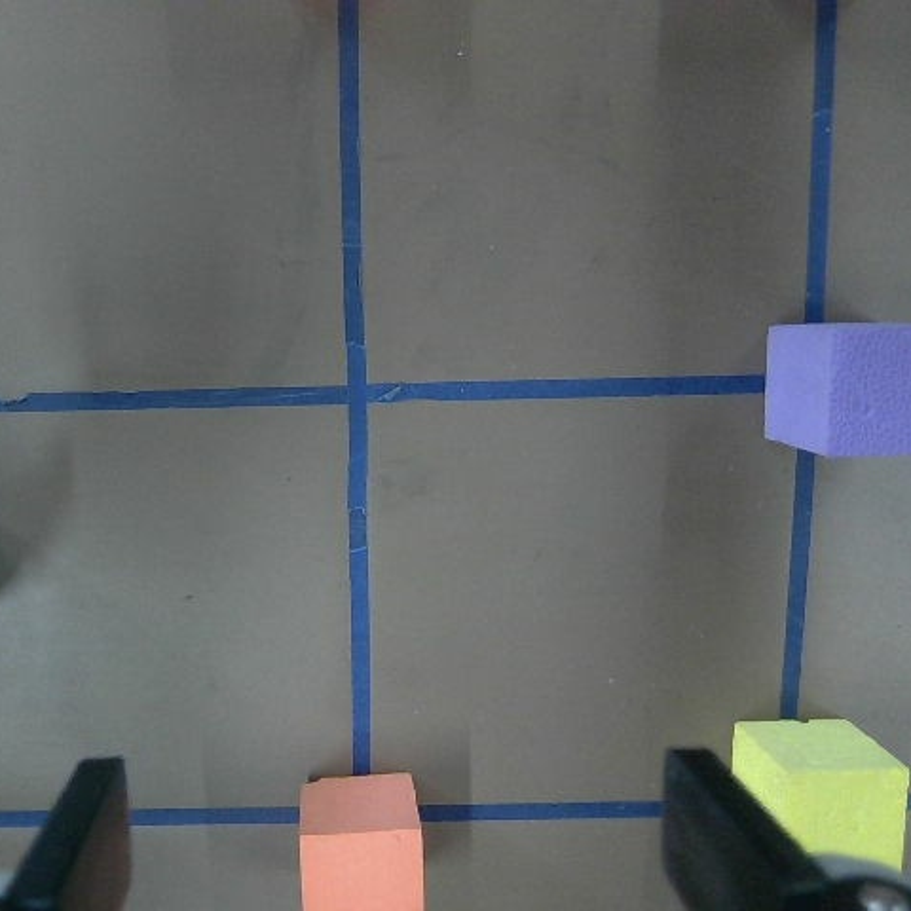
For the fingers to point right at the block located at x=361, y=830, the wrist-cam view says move down.
